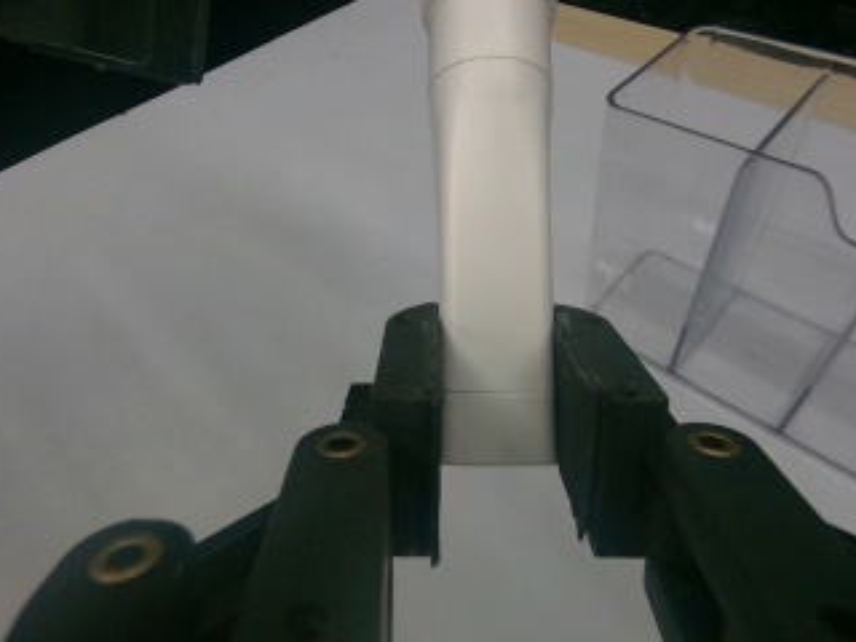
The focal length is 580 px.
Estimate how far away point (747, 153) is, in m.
0.145
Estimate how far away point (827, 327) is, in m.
0.159
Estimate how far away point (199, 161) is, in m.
0.345
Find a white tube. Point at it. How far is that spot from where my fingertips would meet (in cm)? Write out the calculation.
Where the fingertips would meet: at (486, 354), depth ≈ 11.2 cm
White tube: at (490, 33), depth ≈ 8.7 cm
Forward = object depth − fingertip depth = 8.7 − 11.2 = -2.5 cm
Right of the fingertips ≈ -0.1 cm
Down from the fingertips ≈ -5.0 cm
Distance = √(forward² + right² + down²) = √((-2.5)² + (-0.1)² + (-5.0)²) = 5.6 cm
